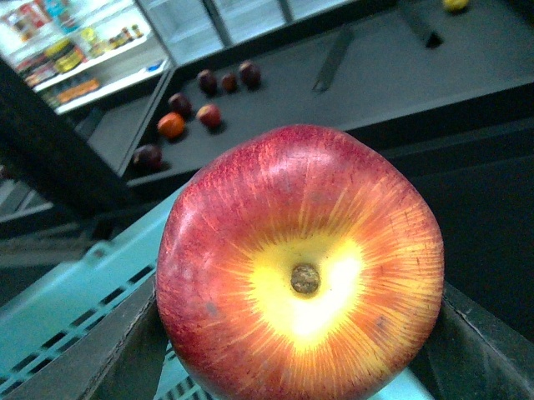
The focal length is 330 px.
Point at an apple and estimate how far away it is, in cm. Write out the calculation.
Location: (299, 274)
Edges: (158, 262), (443, 262)
Size in pixels = 443 - 158 = 285 px
Actual size ≈ 6.3 cm
Distance = focal length × actual size / size in pixels = 330 × 6.3 / 285 = 7.3 cm
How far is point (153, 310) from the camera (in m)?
0.076
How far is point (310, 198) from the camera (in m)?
0.068
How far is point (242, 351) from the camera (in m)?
0.068
